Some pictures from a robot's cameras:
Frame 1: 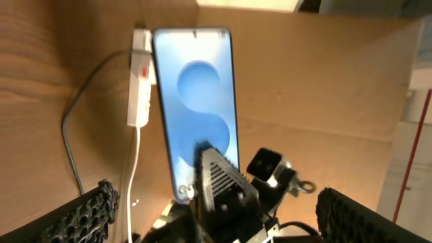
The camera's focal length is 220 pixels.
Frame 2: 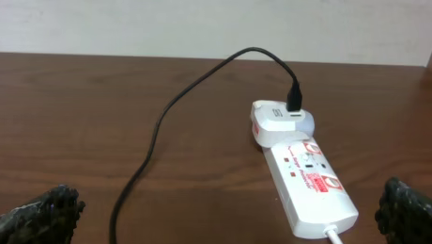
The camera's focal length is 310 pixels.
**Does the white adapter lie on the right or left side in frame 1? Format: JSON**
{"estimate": "left"}

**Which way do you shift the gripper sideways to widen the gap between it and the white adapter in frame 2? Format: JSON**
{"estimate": "left"}

